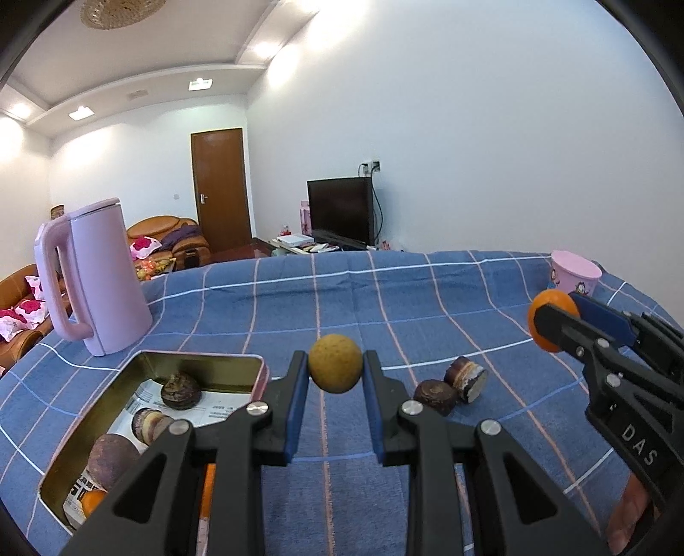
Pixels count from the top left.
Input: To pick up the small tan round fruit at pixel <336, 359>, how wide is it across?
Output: 24 millimetres.
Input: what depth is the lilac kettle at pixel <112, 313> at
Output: 272 millimetres.
